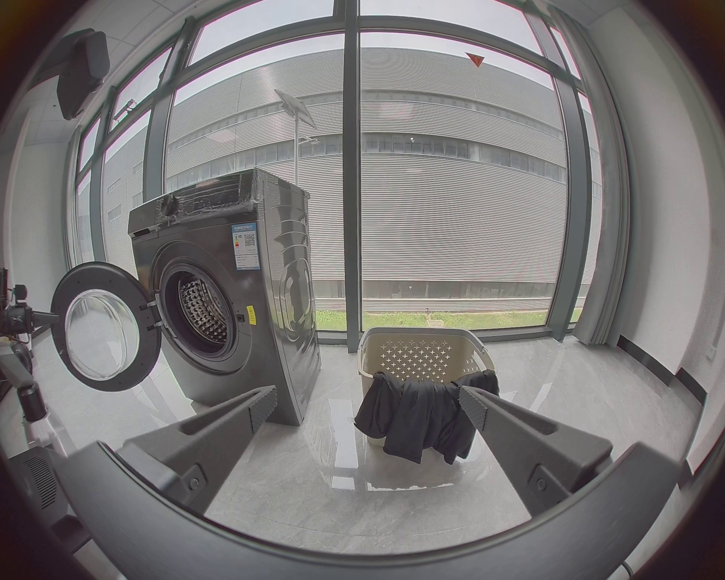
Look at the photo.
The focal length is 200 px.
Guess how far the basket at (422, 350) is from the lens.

About 675 mm

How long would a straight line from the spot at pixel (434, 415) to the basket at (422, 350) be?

About 279 mm

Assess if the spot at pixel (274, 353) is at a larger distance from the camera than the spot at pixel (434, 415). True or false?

True

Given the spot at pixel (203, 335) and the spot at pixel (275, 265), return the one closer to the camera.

The spot at pixel (275, 265)

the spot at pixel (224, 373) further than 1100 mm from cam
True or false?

False

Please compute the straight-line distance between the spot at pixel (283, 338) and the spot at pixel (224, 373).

About 278 mm

